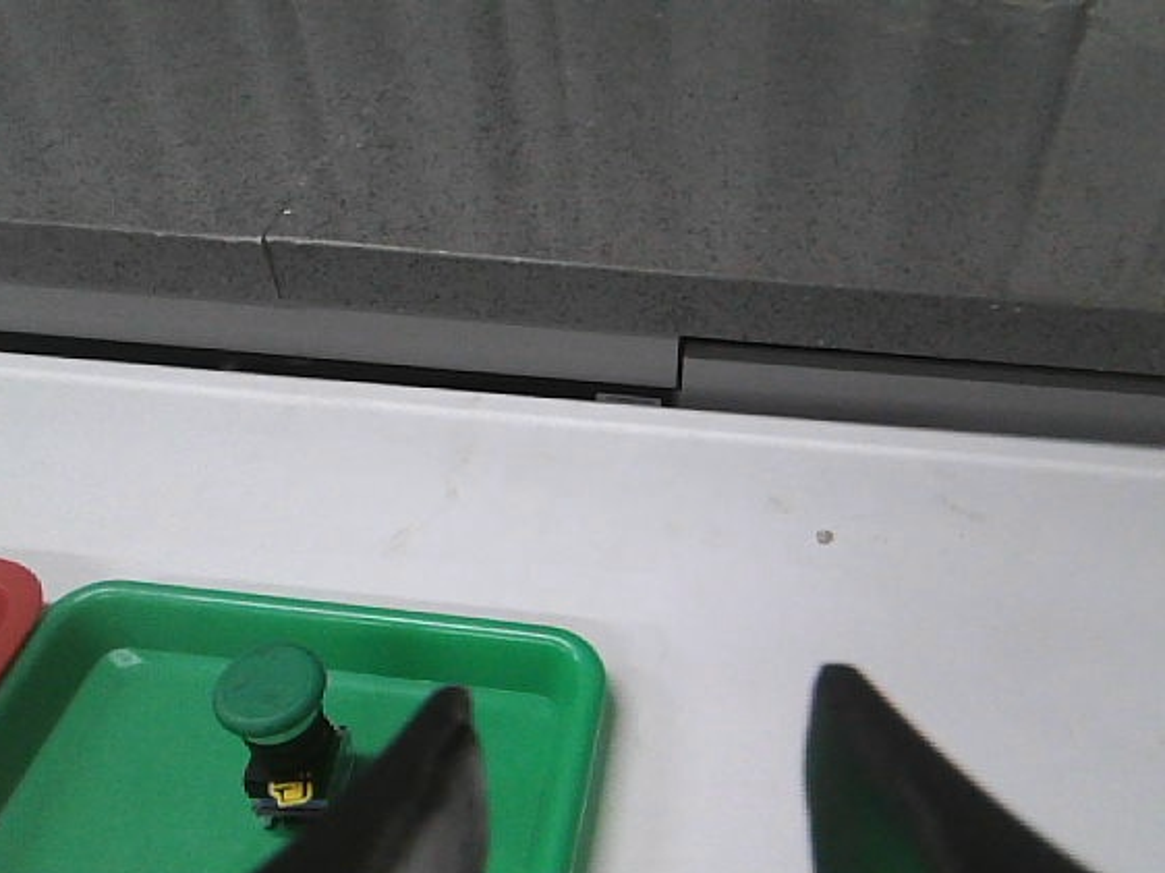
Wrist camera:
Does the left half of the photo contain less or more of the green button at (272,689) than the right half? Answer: more
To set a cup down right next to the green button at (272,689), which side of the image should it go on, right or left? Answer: left
